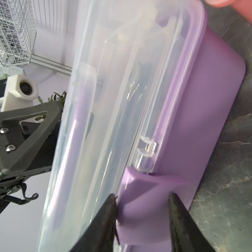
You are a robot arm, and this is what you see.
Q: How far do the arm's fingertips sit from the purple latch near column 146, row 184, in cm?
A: Roughly 2.0 cm.
